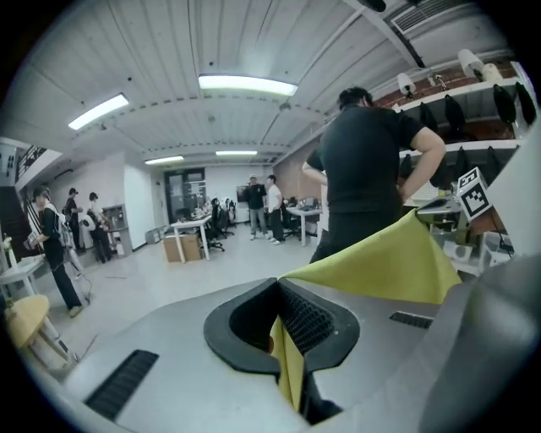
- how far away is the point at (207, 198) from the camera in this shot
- 4.4 meters
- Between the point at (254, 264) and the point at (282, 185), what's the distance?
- 3.3 meters
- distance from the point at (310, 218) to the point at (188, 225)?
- 2.7 meters
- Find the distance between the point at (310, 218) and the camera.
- 3.2 meters
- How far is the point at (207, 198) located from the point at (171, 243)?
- 2.8 meters
